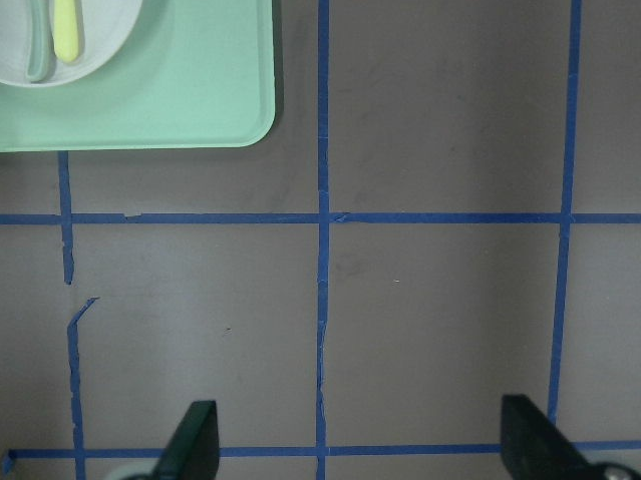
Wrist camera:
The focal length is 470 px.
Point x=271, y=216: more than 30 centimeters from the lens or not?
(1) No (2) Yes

2

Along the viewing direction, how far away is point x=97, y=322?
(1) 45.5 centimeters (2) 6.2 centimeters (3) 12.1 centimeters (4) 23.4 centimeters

1

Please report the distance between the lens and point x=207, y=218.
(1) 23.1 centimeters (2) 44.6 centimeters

2

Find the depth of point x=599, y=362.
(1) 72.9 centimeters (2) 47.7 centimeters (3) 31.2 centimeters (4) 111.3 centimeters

2

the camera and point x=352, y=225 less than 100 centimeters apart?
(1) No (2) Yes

2

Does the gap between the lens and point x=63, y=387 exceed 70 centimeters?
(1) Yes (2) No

2

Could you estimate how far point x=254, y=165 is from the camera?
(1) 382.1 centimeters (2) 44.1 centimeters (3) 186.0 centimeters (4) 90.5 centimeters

2

